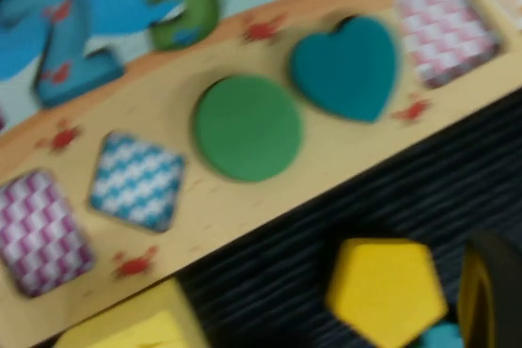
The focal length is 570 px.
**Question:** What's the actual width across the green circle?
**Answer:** approx. 3.2 cm

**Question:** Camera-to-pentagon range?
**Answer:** approx. 17.6 cm

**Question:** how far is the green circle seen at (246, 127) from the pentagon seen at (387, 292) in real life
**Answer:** approx. 6.6 cm

